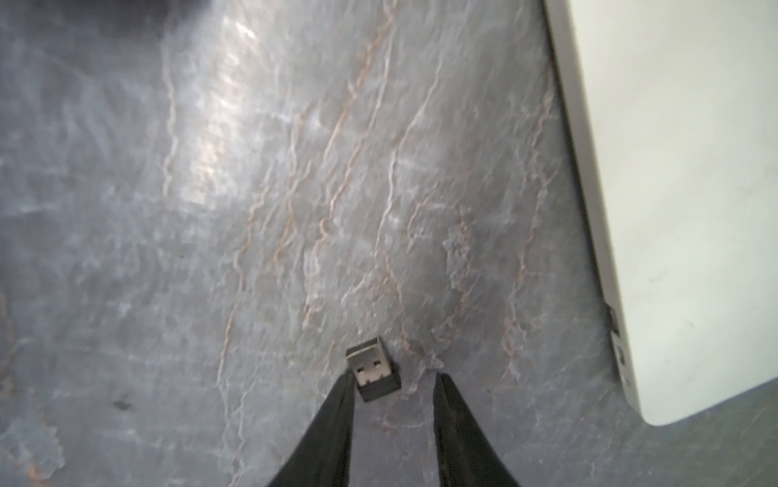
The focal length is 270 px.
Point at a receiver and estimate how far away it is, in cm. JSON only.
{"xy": [372, 369], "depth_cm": 9.4}
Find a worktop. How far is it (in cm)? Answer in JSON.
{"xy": [253, 210], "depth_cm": 7.6}
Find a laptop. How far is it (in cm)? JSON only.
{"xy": [695, 190], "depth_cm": 7.2}
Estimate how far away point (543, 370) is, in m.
0.105
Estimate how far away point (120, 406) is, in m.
0.093
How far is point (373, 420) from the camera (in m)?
0.105
